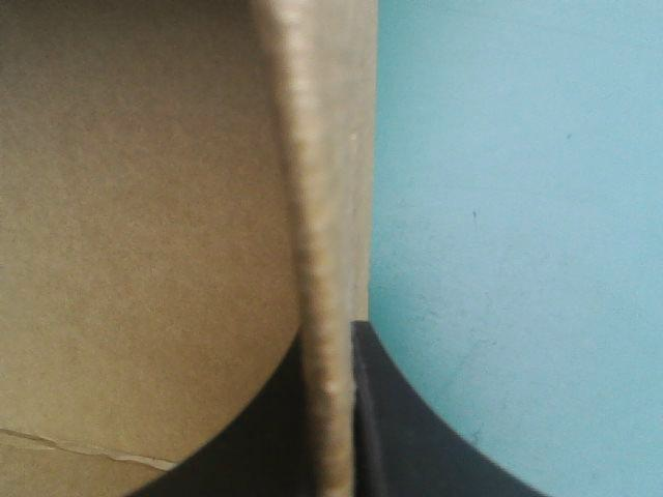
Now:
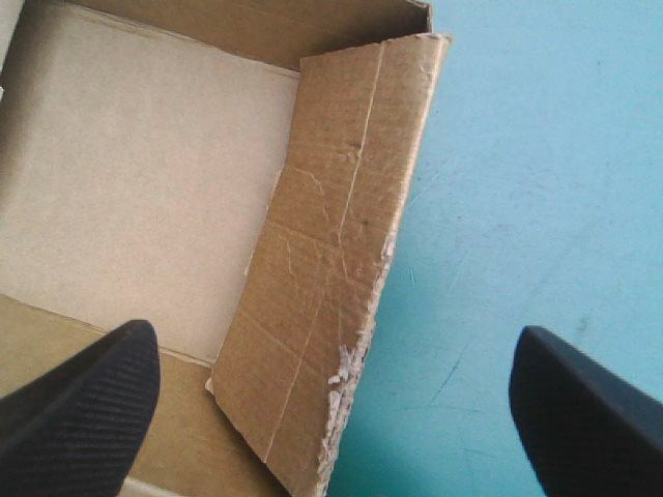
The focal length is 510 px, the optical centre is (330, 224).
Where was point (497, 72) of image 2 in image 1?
[398, 223]
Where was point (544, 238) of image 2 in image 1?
[439, 358]
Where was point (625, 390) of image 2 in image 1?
on the gripper
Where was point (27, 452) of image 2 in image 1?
on the gripper
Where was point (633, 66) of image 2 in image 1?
[505, 216]
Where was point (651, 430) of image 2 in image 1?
on the gripper
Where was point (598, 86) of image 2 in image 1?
[477, 232]
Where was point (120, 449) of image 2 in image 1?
on the gripper
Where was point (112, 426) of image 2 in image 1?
on the gripper
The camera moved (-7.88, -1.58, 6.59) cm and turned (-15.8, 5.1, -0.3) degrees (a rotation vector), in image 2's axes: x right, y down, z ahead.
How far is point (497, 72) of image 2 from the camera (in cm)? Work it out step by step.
Same point in image 1: (398, 223)
Lens distortion: small
Without the rotation = (398, 223) rotated by (15.8, -5.1, 0.3) degrees = (354, 79)
Disparity in x = 354 − 497 = -143 px
Pixels from centre = 354 − 330 = 24 px
Depth = (focal length × move right − pixels from centre × move ahead) / disparity = (510 × (-7.88) − 24 × 6.59) / (-143) = (-4018.8 − 158.16) / (-143) = -4176.96 / (-143) = 29.2 cm
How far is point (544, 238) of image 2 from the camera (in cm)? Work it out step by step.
Same point in image 1: (439, 358)
Lens distortion: small
Without the rotation = (439, 358) rotated by (15.8, -5.1, 0.3) degrees = (389, 214)
Disparity in x = 389 − 544 = -155 px
Pixels from centre = 389 − 330 = 59 px
Depth = (focal length × move right − pixels from centre × move ahead) / disparity = (510 × (-7.88) − 59 × 6.59) / (-155) = (-4018.8 − 388.81) / (-155) = -4407.61 / (-155) = 28.4 cm
